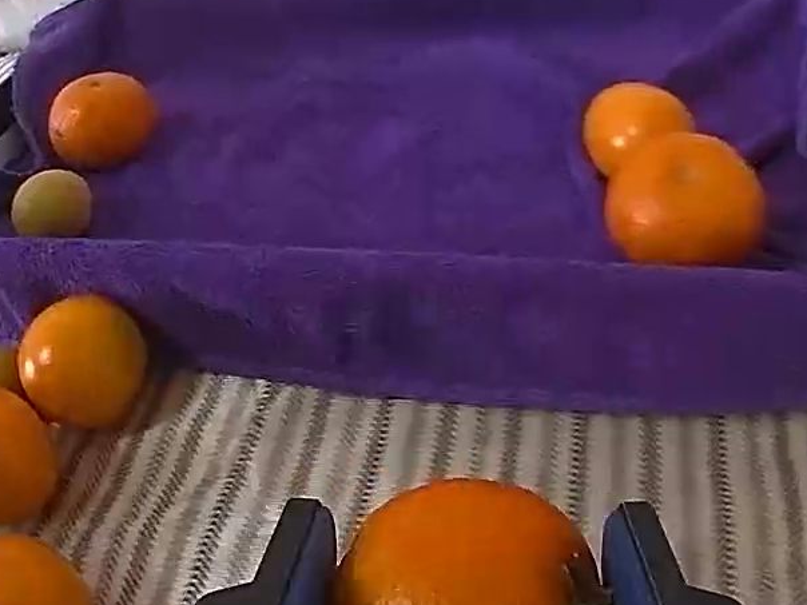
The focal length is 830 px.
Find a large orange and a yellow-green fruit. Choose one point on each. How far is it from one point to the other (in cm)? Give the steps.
Large orange: pixel (687, 203), depth ≈ 19.5 cm
Yellow-green fruit: pixel (55, 196), depth ≈ 24.3 cm
Gap in the image plane ≈ 18.8 cm
Depth gap = 24.3 - 19.5 = 4.8 cm
Total distance = √(gap in the image plane² + depth gap²) = √(18.8² + 4.8²) = 19.4 cm
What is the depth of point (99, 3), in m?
0.343
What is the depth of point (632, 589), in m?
0.098
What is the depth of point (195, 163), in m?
0.281
